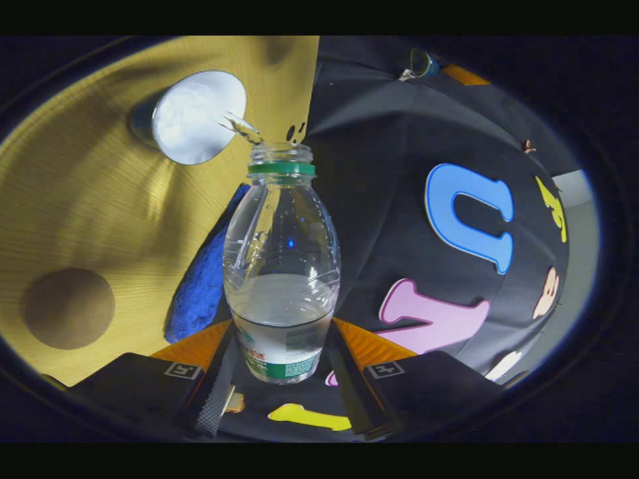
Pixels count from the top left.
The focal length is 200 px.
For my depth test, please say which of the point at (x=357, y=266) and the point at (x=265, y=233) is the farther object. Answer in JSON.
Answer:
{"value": "point at (x=357, y=266)"}
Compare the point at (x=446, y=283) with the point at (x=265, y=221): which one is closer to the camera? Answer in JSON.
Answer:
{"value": "point at (x=265, y=221)"}
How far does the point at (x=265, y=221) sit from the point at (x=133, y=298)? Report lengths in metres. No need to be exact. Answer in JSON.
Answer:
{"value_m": 0.16}
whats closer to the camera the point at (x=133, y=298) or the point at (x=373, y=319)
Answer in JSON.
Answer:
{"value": "point at (x=133, y=298)"}
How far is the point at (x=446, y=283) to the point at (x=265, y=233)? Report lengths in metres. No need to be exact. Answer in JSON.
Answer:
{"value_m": 0.50}
